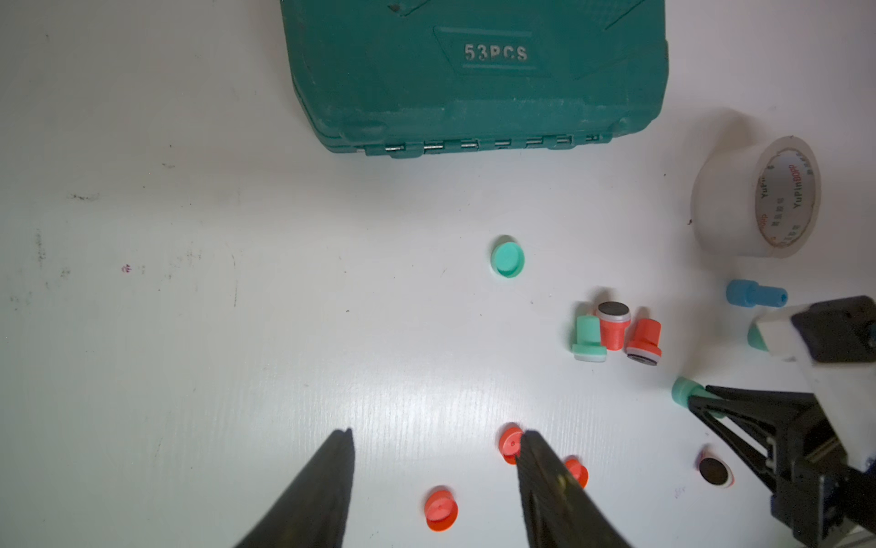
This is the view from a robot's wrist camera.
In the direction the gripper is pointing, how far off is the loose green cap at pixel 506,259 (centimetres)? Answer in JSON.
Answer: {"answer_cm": 15.9}
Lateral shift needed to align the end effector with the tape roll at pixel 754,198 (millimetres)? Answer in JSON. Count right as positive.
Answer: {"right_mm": 266}
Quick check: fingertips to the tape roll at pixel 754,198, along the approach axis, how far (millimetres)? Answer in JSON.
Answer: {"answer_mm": 191}
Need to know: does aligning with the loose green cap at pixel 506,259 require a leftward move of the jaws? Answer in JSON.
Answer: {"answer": false}
